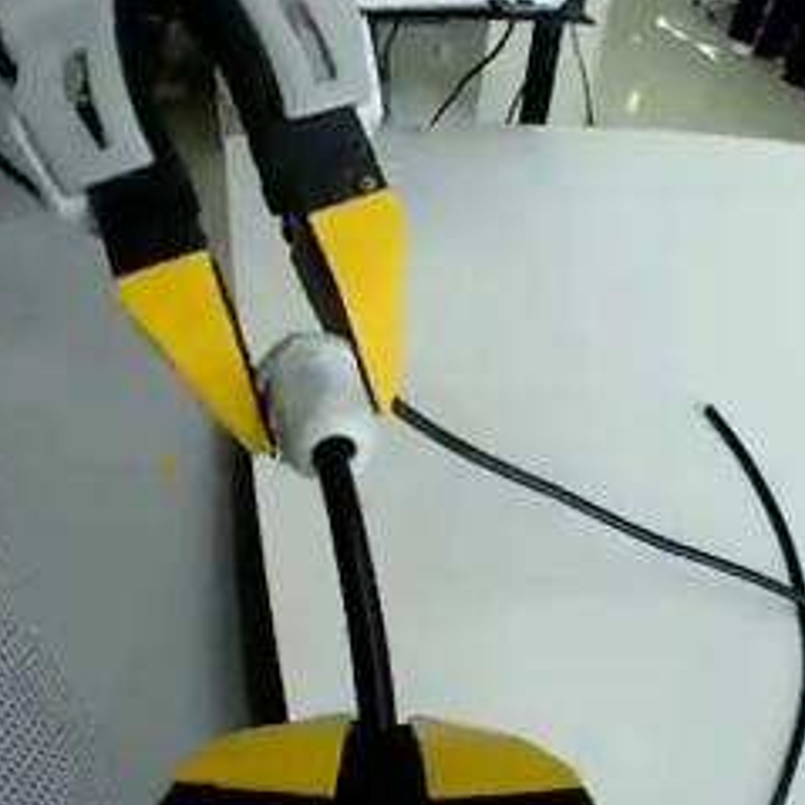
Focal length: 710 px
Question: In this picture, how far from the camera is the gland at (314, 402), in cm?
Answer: The depth is 14.0 cm.

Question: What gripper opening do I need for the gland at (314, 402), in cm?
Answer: Roughly 2.1 cm.

